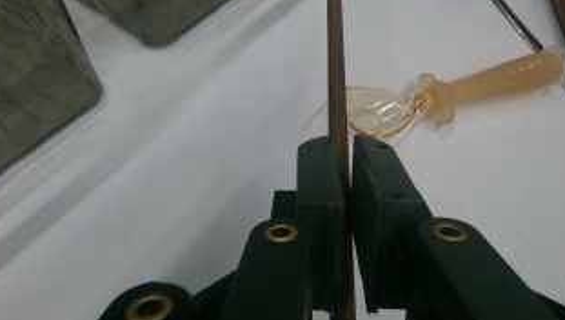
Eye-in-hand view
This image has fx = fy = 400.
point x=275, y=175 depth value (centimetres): 16.5
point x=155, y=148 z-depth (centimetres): 16.8
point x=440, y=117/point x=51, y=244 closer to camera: point x=51, y=244
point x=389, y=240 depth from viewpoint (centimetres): 7.6
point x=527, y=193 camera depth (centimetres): 16.8
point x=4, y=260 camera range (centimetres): 14.3
